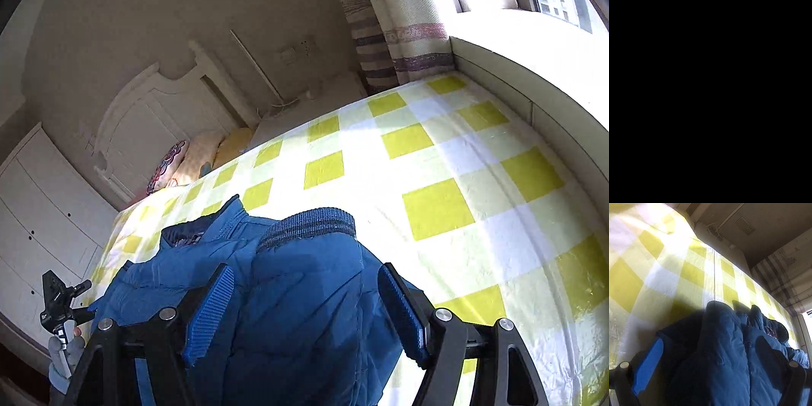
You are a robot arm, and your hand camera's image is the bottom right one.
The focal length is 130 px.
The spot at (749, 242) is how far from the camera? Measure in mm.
approximately 1056 mm
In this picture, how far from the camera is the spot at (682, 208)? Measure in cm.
approximately 78.2 cm
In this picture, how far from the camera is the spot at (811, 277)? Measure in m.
approximately 0.650 m
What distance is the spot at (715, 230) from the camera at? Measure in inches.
approximately 35.8 in
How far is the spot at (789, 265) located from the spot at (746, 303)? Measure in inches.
approximately 29.9 in
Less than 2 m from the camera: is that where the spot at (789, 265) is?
yes
